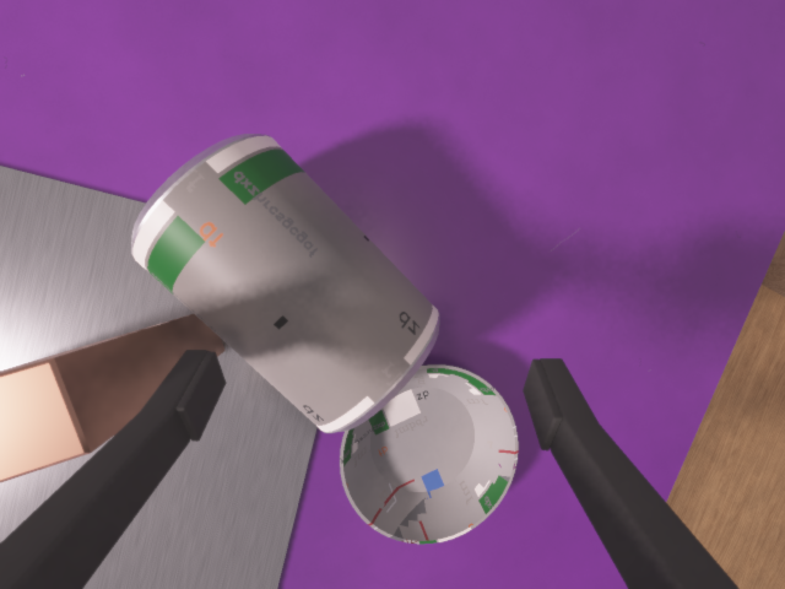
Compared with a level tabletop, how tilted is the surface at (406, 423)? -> About 0°.
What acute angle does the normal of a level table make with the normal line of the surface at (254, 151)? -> About 45°.
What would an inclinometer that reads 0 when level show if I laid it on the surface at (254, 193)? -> About 24°.
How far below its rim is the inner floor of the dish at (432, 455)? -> About 19 mm.
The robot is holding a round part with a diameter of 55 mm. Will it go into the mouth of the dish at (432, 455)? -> Yes.
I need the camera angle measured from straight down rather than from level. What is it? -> About 10°.
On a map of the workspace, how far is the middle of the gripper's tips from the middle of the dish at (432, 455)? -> About 78 mm.
